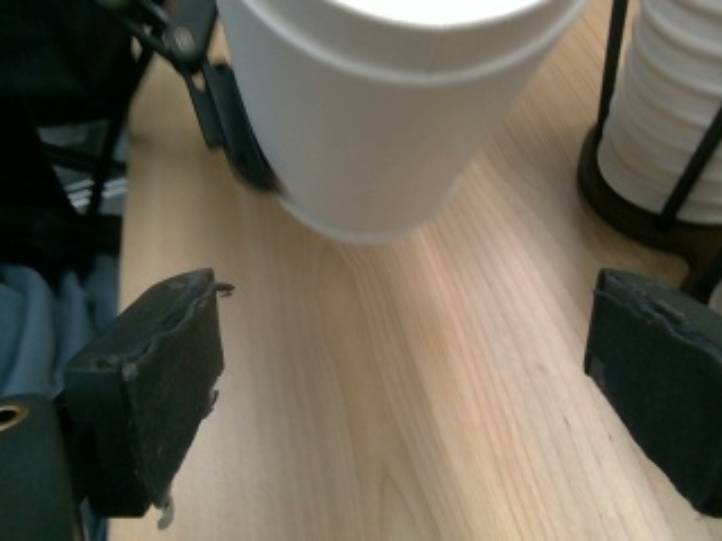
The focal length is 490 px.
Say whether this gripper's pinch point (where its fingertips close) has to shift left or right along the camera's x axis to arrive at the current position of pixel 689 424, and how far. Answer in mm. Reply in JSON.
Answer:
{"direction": "right", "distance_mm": 38}

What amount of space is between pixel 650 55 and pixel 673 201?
2.56 inches

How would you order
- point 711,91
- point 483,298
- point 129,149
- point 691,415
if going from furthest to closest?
point 129,149
point 483,298
point 711,91
point 691,415

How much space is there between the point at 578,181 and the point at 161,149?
278 mm

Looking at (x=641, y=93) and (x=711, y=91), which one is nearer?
(x=711, y=91)

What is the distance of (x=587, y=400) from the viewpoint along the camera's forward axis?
20.8 centimetres

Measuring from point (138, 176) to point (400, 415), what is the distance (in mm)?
246

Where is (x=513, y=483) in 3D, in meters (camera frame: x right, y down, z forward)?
(0.062, 0.086, 0.196)

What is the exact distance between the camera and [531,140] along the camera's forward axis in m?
0.292

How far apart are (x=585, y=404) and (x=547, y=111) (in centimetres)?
18.4

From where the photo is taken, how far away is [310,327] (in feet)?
0.825

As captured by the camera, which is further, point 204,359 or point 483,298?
point 483,298

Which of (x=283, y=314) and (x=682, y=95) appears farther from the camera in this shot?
(x=283, y=314)

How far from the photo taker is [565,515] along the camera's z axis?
18.7 cm

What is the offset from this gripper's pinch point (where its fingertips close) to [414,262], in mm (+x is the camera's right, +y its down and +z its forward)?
(19, -13, 149)

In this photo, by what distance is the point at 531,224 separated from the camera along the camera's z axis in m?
0.260

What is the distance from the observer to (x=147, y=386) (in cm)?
6.7

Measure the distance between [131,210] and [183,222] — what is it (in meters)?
0.043

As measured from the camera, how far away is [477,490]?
197 millimetres

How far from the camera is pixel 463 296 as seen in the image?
0.803ft

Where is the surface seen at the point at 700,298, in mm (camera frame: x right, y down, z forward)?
(148, 12, 211)

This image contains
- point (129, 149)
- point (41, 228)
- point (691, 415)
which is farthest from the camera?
point (129, 149)

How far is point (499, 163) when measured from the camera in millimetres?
287

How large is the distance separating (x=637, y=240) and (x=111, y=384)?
248 millimetres

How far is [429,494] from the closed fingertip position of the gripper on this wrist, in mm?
122

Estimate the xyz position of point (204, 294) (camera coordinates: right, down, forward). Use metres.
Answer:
(-0.028, 0.004, 0.087)

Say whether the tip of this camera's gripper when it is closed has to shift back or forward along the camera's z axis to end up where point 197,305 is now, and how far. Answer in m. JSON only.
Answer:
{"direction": "back", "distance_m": 0.029}
